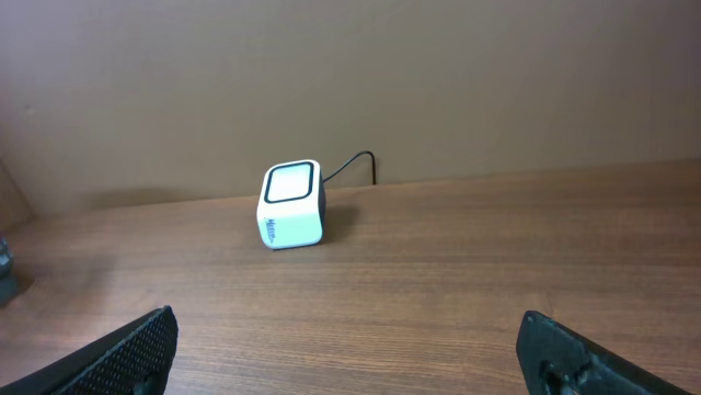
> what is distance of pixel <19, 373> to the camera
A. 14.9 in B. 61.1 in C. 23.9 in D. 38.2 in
A.
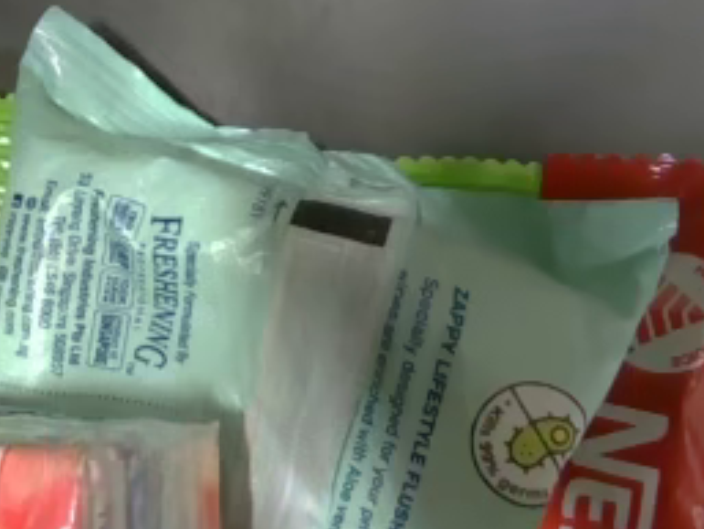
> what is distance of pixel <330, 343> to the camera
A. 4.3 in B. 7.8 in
A.
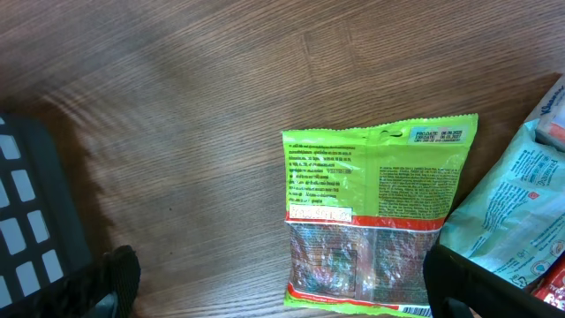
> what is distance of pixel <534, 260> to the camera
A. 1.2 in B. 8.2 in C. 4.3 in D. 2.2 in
B.
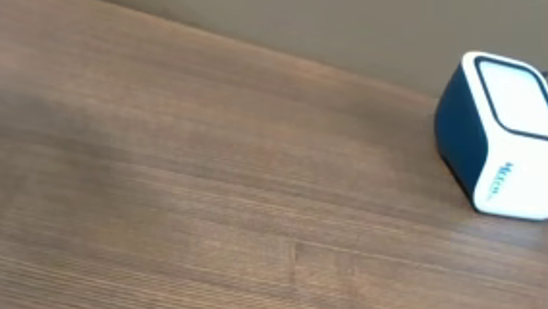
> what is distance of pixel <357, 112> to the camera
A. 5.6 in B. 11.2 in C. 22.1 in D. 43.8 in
C.
